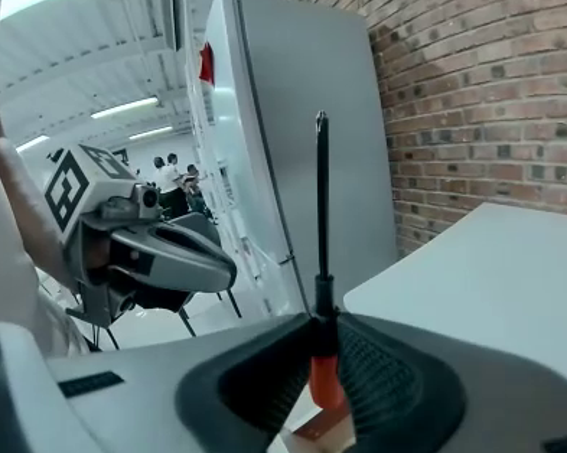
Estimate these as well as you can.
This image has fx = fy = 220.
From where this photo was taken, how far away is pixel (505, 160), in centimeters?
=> 41.8 centimeters.
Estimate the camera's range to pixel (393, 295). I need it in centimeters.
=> 34.1 centimeters.
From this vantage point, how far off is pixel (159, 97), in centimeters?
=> 331.3 centimeters.
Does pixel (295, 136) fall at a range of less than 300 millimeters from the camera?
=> No.
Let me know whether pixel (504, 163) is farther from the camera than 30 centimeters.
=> Yes.
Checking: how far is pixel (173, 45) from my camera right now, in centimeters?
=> 210.9 centimeters.
